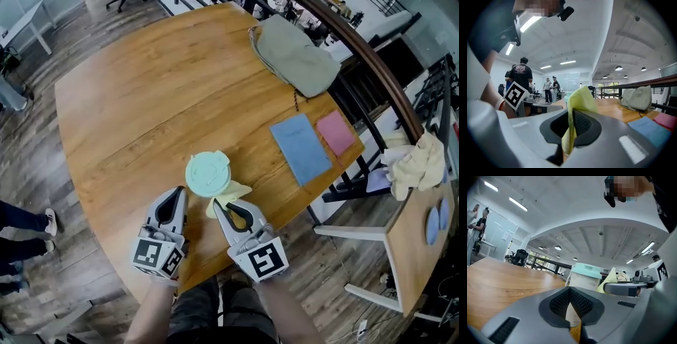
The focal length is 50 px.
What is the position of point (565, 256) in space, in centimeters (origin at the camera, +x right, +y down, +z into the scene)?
(-87.2, -50.2, 791.6)

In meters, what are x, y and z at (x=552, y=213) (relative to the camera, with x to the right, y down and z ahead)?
(-1.151, -2.761, 2.530)

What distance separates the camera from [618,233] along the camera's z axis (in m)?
2.564

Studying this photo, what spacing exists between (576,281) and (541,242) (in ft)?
24.885

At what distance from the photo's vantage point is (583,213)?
1.345 meters

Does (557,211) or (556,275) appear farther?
(557,211)

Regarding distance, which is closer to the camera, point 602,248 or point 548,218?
point 548,218

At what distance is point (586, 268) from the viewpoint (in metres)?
0.124

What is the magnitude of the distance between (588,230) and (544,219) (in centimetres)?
322.2

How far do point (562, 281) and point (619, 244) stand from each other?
463.0 cm

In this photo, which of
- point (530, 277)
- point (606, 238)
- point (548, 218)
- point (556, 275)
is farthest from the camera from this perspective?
point (606, 238)

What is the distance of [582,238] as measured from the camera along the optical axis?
4.462 metres

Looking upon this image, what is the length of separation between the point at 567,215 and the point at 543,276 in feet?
7.193

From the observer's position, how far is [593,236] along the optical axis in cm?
382.2

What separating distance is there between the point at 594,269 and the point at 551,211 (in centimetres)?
381.9

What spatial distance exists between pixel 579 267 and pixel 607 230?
12.798 feet

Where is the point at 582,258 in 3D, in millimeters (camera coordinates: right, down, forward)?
(1378, -170, 7243)

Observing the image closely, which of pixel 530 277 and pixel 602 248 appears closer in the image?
pixel 530 277

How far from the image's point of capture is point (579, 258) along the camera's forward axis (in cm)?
738.8

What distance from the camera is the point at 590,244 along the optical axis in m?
5.178

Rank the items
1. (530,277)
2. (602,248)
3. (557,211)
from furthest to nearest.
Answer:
(602,248) > (557,211) > (530,277)

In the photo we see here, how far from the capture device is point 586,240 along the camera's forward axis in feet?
15.087

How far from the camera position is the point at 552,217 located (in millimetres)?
2444
